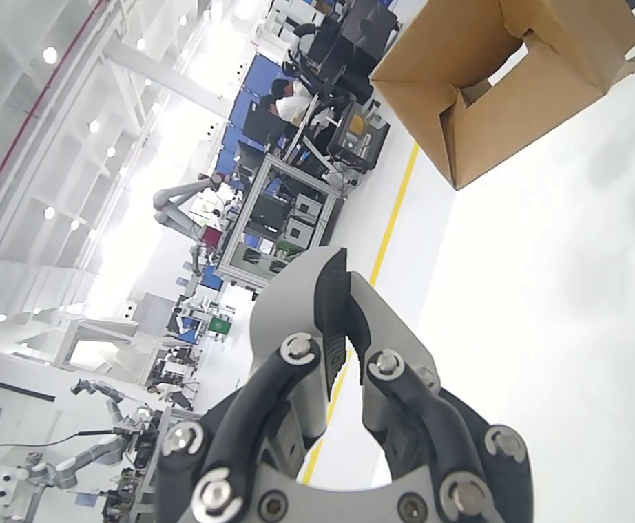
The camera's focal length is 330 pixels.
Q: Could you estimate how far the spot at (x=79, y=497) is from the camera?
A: about 5.27 m
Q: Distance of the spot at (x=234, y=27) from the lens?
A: about 6.91 m
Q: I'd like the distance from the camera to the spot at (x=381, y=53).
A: about 3.93 m
